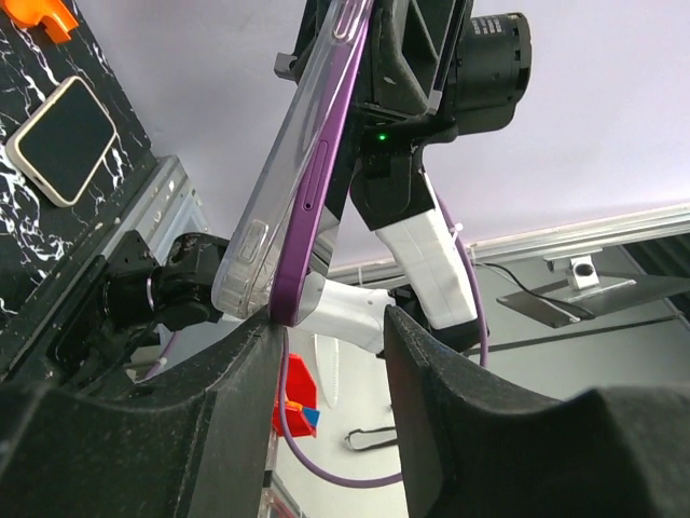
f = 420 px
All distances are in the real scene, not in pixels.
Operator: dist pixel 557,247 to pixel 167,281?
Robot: 65.0cm
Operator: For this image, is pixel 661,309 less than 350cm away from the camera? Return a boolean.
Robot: true
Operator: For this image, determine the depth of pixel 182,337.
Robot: 59.0cm
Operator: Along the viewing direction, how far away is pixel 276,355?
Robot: 13.4cm
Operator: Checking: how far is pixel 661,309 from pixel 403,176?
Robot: 323.1cm
